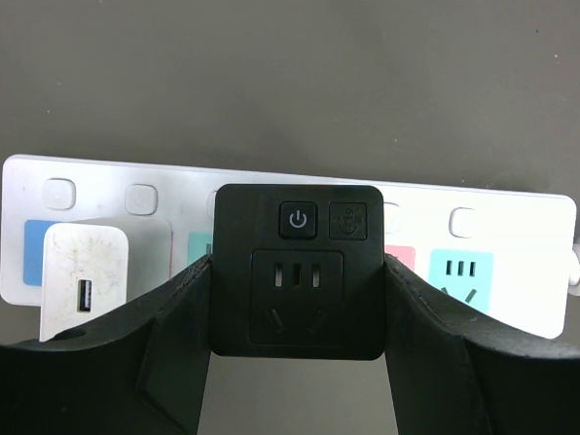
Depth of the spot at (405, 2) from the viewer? Depth: 0.215 m.
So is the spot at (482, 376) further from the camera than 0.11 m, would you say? No.
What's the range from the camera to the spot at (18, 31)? 0.214 m or so.
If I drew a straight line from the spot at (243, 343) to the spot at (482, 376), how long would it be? It's about 0.077 m.
